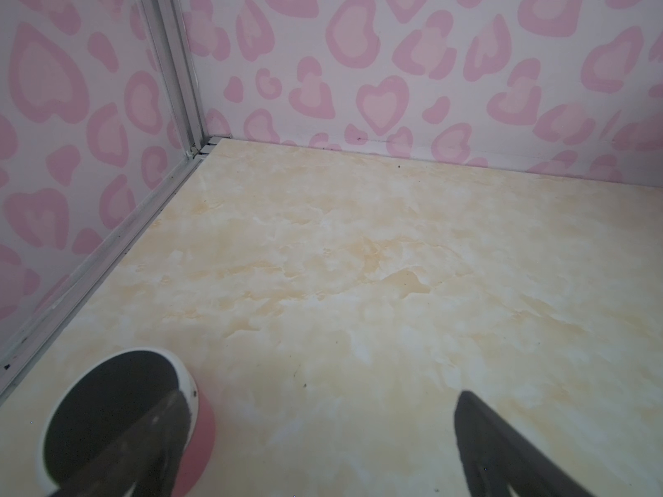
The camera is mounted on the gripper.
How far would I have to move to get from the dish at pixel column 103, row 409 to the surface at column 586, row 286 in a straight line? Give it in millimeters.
368

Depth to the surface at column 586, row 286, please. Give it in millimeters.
267

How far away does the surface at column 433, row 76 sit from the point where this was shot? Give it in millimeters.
377

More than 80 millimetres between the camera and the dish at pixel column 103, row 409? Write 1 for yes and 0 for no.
1

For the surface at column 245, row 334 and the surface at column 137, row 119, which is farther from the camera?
surface at column 137, row 119

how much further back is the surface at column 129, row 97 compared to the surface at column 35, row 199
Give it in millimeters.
88

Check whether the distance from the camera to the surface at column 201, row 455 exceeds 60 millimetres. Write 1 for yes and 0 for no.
1

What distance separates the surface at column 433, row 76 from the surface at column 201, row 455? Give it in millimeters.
444

